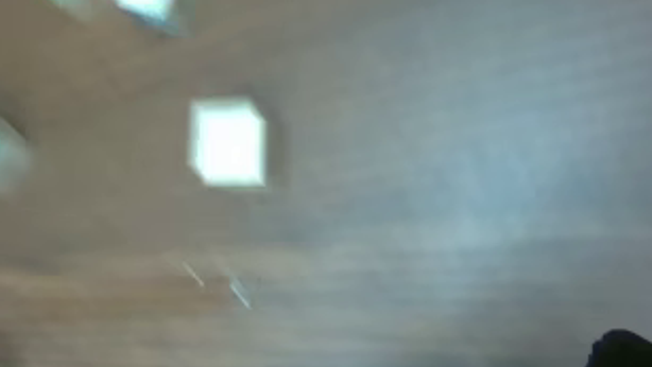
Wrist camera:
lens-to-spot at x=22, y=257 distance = 35 centimeters
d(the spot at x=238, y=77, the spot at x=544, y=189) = 15 centimeters
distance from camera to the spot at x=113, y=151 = 35 centimeters
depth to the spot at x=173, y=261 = 34 centimeters
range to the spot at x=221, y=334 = 33 centimeters
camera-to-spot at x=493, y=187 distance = 31 centimeters
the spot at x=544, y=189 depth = 30 centimeters
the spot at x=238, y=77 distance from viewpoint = 34 centimeters
